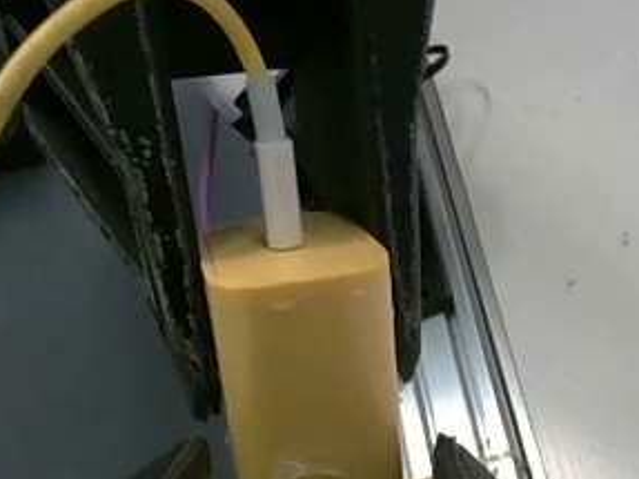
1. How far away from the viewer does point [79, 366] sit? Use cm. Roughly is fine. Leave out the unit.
70
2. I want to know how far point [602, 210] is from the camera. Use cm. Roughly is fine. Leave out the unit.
53
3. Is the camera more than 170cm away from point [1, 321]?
no
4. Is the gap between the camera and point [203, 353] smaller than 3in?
no
